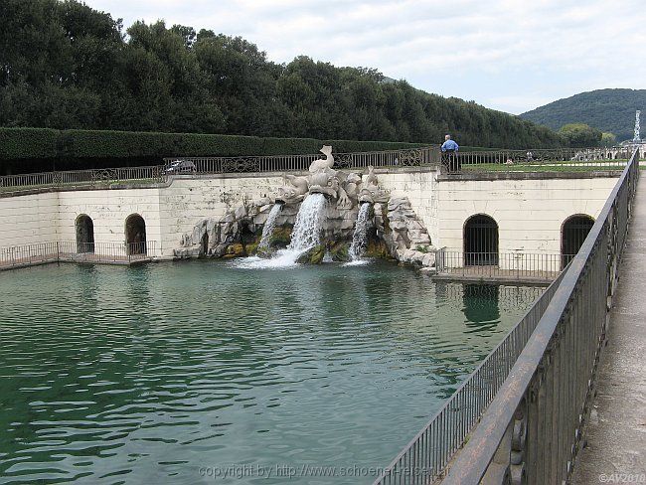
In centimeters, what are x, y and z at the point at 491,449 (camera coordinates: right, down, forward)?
(60, 73, 248)

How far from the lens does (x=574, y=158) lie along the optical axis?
34.7 m

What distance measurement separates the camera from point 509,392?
2.88 metres

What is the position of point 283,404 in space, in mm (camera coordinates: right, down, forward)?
(-836, 3438, 14953)

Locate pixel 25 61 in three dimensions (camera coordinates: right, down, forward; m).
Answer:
(-20.41, -12.43, 48.16)

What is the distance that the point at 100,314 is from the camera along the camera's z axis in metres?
24.8

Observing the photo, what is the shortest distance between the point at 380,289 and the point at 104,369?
519 inches

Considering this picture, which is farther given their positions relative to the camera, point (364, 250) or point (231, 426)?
point (364, 250)

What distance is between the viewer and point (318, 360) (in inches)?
717

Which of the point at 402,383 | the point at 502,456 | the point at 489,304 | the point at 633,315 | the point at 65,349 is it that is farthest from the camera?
the point at 489,304

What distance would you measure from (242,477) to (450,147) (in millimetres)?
25912

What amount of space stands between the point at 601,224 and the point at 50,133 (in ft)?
145

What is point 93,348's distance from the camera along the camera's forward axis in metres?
20.2

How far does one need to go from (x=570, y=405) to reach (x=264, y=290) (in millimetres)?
24364

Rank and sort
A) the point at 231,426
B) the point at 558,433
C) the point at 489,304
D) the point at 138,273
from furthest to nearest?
the point at 138,273, the point at 489,304, the point at 231,426, the point at 558,433

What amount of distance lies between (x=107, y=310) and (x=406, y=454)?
57.3 feet

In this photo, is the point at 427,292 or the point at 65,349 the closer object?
the point at 65,349

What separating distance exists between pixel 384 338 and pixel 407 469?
1022cm

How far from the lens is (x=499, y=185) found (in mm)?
32344

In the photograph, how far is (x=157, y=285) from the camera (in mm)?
31062

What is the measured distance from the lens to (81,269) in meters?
36.8

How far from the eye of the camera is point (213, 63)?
201 feet

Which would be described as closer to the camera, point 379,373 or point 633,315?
point 633,315
